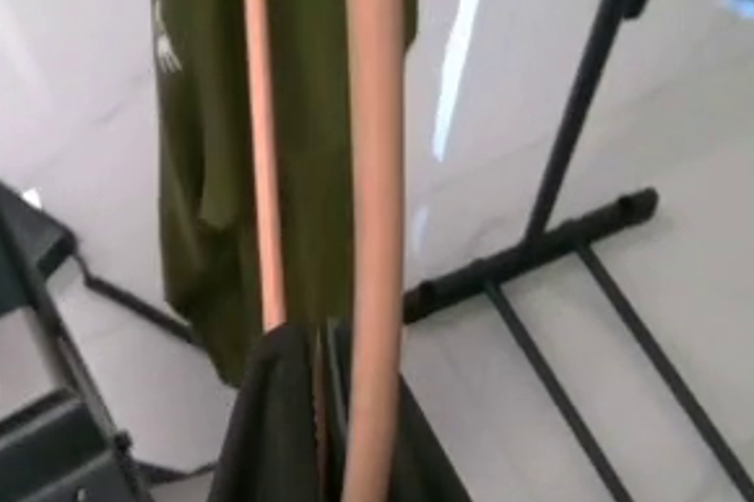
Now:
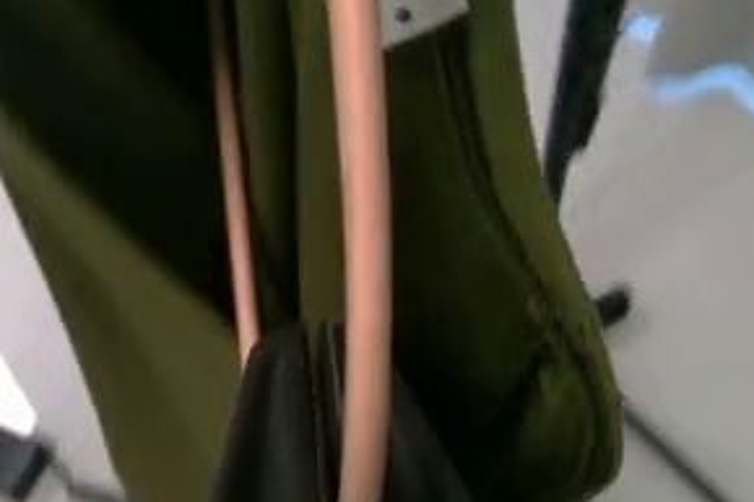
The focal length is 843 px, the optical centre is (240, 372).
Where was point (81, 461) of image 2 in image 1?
[101, 260]
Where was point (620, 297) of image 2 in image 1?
[647, 198]
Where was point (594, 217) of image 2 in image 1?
[643, 119]
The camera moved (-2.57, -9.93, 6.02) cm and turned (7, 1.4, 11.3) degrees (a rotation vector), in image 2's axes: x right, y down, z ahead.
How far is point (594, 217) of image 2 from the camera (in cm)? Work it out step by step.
Match in image 1: (643, 119)
Lens distortion: small
Without the rotation = (643, 119) rotated by (-7, -1.4, -11.3) degrees = (560, 161)
Parallax in y = 161 − 217 = -56 px
Pixels from centre = 161 − 372 = -211 px
Depth = (focal length × move down − pixels from centre × move ahead) / parallax = (843 × (-9.93) − (-211) × 6.02) / (-56) = (-8370.99 − (-1270.22)) / (-56) = -7100.77 / (-56) = 126.8 cm
